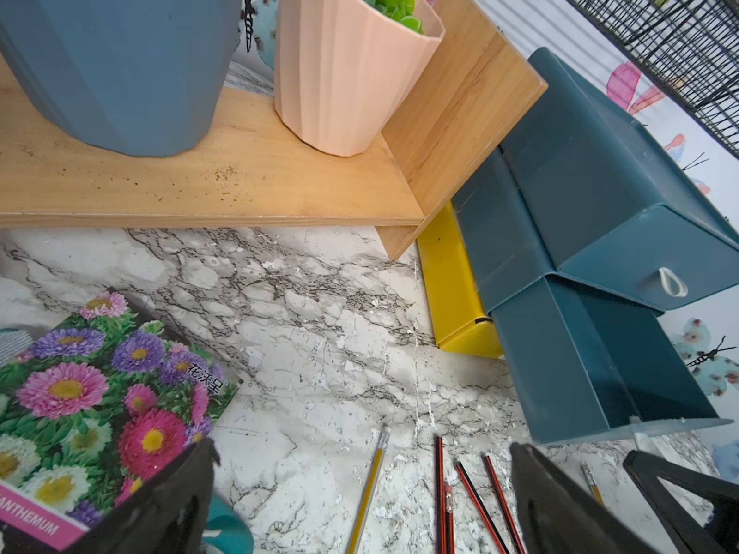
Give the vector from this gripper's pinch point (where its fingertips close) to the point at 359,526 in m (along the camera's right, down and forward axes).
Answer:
(-0.005, 0.120, 0.132)

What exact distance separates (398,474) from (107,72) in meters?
0.319

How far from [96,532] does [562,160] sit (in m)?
0.319

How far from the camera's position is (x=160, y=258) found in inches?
10.13

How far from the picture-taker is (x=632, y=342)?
0.356 metres

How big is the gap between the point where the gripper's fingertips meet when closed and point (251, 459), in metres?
0.165

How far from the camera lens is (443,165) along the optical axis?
1.043 feet

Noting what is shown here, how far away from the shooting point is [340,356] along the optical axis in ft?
0.962

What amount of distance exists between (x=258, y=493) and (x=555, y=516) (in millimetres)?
205

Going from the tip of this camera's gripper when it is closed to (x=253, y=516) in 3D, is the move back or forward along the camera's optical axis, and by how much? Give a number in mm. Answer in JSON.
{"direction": "forward", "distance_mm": 109}

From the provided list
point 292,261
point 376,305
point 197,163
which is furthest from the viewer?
point 376,305

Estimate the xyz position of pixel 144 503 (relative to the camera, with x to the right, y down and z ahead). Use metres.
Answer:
(-0.052, 0.049, 0.069)

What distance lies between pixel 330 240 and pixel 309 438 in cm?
19.8

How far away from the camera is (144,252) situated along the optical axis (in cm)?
25.4

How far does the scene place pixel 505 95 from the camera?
261mm

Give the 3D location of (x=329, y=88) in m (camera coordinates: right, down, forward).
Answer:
(-0.033, -0.141, 0.250)

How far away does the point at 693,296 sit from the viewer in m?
0.288

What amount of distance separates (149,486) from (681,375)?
0.449 m

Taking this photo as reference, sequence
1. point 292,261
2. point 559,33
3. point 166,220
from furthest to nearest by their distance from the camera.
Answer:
point 559,33 > point 292,261 > point 166,220

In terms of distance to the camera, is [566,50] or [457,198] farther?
[566,50]

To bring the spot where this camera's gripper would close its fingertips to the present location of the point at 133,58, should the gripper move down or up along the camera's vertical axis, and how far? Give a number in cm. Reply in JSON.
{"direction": "up", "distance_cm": 15.4}

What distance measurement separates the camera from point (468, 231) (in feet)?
1.110

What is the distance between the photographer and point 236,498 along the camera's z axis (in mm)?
204

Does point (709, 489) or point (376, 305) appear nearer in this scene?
point (709, 489)

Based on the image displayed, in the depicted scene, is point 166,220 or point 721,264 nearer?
point 166,220

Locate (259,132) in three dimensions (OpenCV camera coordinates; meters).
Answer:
(-0.100, -0.123, 0.281)

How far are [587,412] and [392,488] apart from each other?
15.7 cm
